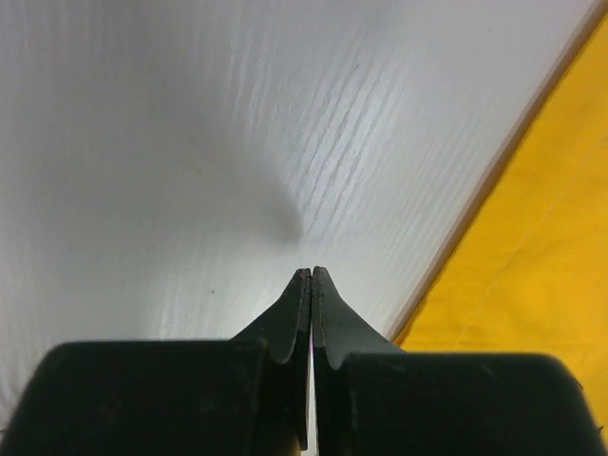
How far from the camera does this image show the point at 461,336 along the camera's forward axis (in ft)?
0.76

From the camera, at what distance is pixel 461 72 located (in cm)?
13.3

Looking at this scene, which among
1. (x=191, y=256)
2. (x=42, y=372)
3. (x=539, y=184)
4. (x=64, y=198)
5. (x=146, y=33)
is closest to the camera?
(x=42, y=372)

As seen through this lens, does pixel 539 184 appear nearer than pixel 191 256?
No

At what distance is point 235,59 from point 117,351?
10.2 centimetres

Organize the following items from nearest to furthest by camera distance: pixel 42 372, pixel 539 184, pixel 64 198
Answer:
1. pixel 42 372
2. pixel 64 198
3. pixel 539 184

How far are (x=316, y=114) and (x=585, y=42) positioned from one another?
0.11 metres

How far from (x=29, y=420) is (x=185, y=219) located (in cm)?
11.4

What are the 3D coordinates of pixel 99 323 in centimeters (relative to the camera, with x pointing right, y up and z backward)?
(-9.0, -4.1, -15.9)

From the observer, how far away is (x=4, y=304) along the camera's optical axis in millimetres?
143

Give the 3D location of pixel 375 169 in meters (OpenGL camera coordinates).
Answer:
(0.027, 0.024, -0.148)

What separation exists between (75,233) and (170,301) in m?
0.05

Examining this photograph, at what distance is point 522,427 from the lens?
0.096 ft

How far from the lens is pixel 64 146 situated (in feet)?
0.38

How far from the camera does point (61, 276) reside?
0.14m

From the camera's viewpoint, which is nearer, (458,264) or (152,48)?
(152,48)

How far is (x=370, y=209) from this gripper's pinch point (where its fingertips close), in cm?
3.8

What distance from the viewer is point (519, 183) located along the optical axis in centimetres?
17.0

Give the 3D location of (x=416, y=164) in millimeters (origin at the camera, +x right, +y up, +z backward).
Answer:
(44, 26, -151)

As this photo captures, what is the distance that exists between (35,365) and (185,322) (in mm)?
68

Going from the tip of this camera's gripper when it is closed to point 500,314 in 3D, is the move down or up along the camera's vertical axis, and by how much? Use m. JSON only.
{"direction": "down", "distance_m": 0.034}

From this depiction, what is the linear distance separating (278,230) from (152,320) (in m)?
0.07

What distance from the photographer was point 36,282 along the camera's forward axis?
0.14 meters

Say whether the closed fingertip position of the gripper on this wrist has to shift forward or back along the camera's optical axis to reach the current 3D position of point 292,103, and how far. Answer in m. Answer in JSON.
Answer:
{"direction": "back", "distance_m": 0.024}

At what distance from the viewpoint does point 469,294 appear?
20.8 centimetres

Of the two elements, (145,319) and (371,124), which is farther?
(145,319)

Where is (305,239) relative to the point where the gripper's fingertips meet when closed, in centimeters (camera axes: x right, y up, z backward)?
(-0.2, 1.4, -1.0)
